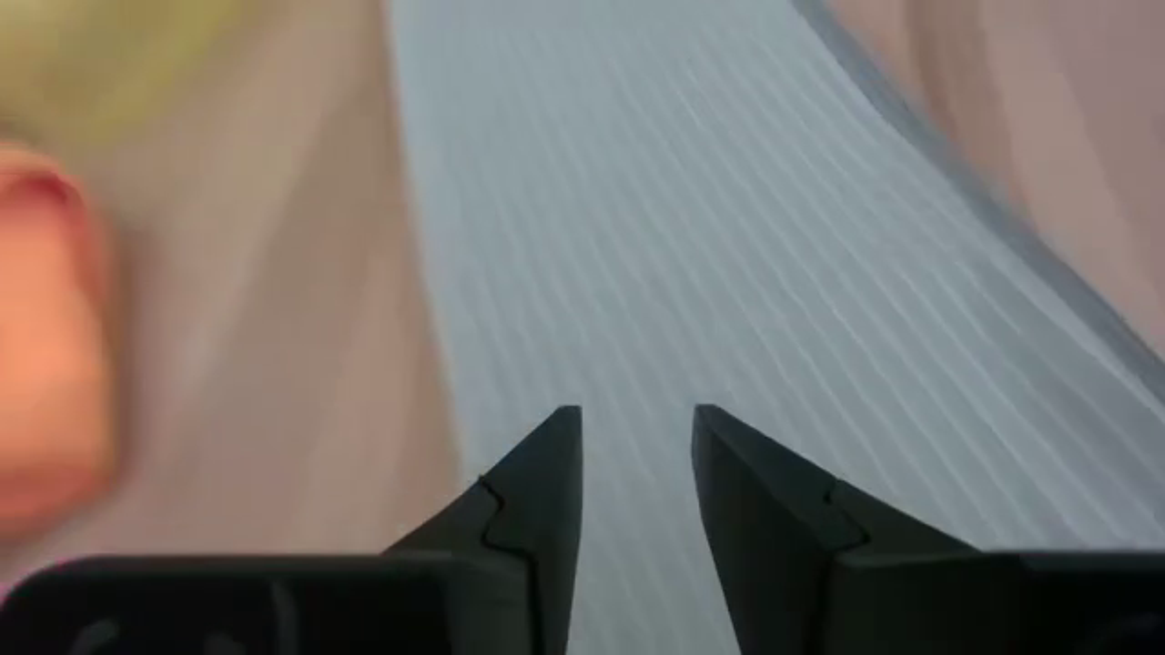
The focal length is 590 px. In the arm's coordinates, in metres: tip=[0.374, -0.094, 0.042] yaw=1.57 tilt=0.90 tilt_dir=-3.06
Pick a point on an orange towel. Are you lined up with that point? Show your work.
Orange towel: pixel (59, 455)
Where the gripper would land if lowered vertically: (646, 507)
Offset right in the picture ≈ -0.165 m
Offset up in the picture ≈ 0.015 m
Picture right, in the arm's axes = (cos(yaw), sin(yaw)) = (cos(1.57), sin(1.57)) = (0.001, 1.000)
Picture up, in the arm's axes = (-sin(yaw), cos(yaw)) = (-1.000, 0.001)
Move = offset right * picture right + offset up * picture up = -0.165 * (0.001, 1.000) + 0.015 * (-1.000, 0.001) = (-0.015, -0.165) m
Goal = tip + move = (0.374, -0.094) + (-0.015, -0.165) = (0.359, -0.259) m
Length of the move = sqrt((-0.015)^2 + (-0.165)^2) = 0.166 m
Lined up (within 0.02 m)? 0.166 >= 0.02, so no
